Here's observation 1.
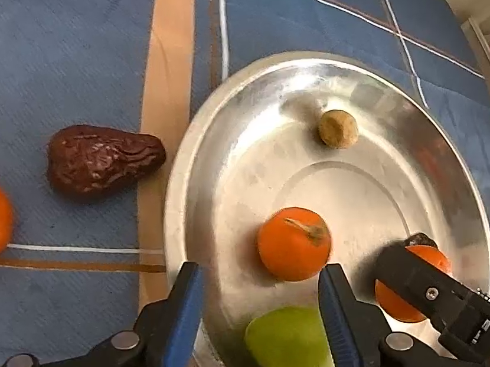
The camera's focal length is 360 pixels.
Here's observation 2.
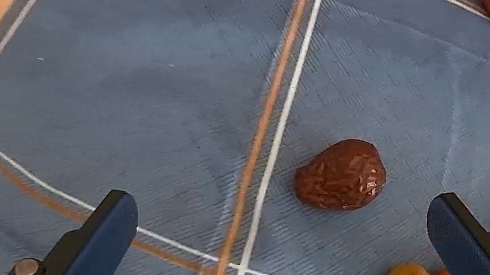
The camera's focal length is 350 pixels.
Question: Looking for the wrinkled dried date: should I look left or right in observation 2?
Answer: right

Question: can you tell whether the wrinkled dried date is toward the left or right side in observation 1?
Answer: left

